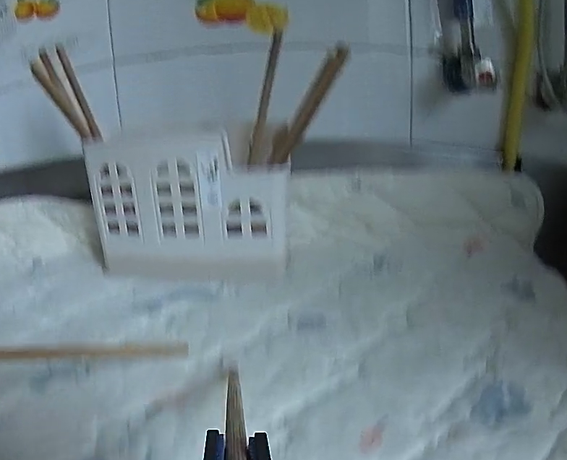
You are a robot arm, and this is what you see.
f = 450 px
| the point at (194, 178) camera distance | 38.6 centimeters. |
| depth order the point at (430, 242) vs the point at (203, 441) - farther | The point at (430, 242). |
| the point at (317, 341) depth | 32.0 centimeters. |
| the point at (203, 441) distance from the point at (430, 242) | 35.1 centimeters. |
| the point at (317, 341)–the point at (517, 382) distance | 15.2 centimeters. |
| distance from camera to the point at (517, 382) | 26.8 centimeters. |
